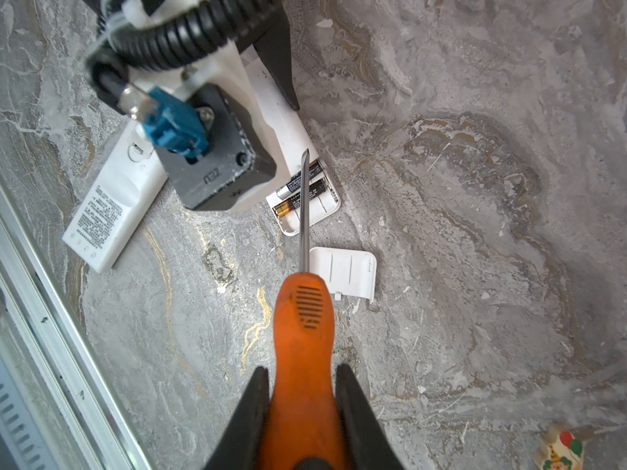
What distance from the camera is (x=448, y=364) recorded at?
218 mm

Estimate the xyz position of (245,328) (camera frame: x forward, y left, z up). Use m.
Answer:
(0.230, 0.061, -0.077)

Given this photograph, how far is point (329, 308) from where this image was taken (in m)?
0.10

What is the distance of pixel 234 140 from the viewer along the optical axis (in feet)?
0.27

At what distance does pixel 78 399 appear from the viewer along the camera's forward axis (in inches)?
9.73

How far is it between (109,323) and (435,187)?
0.31 metres

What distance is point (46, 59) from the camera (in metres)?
0.23

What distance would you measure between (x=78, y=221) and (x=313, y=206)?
206 millimetres

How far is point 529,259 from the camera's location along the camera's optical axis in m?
0.21

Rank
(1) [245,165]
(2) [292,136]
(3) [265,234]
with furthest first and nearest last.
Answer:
1. (3) [265,234]
2. (2) [292,136]
3. (1) [245,165]

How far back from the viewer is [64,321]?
0.24 metres

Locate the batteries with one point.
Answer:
(315,190)

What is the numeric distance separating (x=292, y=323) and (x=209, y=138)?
0.06 m

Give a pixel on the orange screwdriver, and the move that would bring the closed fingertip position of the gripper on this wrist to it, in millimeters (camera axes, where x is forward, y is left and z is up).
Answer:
(303, 320), offset (-6, -3, 22)

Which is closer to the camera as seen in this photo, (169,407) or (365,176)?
(365,176)

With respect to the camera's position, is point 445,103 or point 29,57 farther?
point 29,57

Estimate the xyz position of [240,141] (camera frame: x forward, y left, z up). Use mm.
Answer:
(82, 23, 28)

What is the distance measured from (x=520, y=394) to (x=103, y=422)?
1.214 feet

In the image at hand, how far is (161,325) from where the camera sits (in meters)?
0.24
